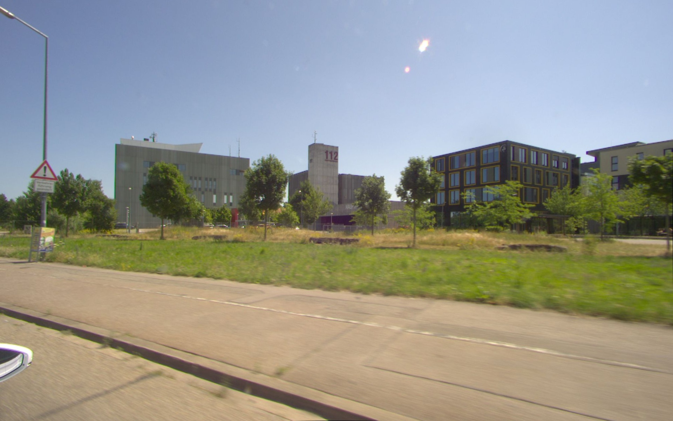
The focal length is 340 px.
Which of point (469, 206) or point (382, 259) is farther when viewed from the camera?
point (469, 206)

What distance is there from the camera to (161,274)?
32.0ft

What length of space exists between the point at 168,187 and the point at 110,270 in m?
23.7

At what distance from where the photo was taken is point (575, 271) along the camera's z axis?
33.0 feet

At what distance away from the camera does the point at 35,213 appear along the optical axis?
53761 millimetres

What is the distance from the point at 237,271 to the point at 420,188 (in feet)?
48.5

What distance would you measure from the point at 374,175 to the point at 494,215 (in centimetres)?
1345

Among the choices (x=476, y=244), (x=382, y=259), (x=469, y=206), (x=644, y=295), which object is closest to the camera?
(x=644, y=295)

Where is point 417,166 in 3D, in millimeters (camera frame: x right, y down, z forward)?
(4931, -2969, 20928)

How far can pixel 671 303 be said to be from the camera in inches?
222

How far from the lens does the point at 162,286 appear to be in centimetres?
780

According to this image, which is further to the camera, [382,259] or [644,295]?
[382,259]

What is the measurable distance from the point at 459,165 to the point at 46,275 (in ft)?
224

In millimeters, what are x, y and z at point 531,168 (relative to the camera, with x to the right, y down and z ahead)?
(35949, -8613, 63653)

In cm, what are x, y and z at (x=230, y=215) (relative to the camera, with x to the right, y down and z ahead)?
(-2112, -25, 6814)

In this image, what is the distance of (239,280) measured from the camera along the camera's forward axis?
8.43 metres

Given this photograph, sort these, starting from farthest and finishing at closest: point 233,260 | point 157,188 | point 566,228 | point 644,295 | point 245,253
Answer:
point 566,228, point 157,188, point 245,253, point 233,260, point 644,295

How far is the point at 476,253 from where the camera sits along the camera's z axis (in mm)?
17260

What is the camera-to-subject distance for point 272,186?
2619 centimetres

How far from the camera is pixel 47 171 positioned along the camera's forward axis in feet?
43.2

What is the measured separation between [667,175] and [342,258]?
1573 cm

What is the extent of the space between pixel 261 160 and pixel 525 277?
22.6 meters

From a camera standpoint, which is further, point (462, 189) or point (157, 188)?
point (462, 189)
